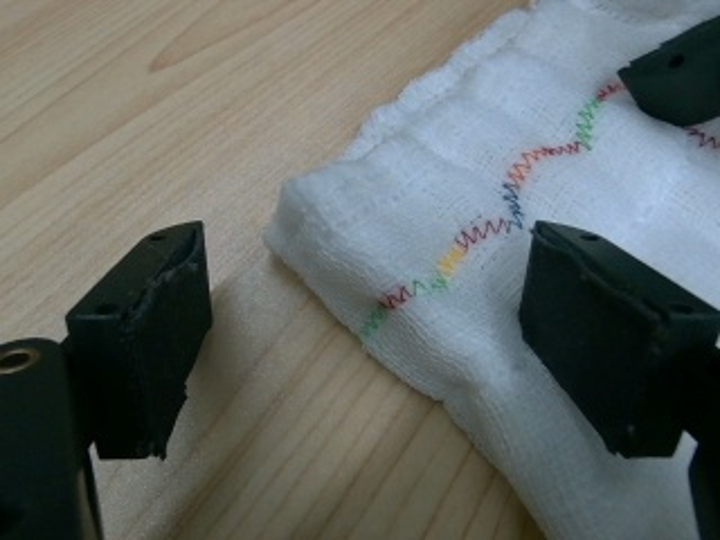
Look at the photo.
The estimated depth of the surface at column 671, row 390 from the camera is 6.4 cm.
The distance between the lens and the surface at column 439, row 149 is 11.0 cm.
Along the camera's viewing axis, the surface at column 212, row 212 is 11.3 cm out.
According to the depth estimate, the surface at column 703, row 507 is 6.3 cm from the camera.
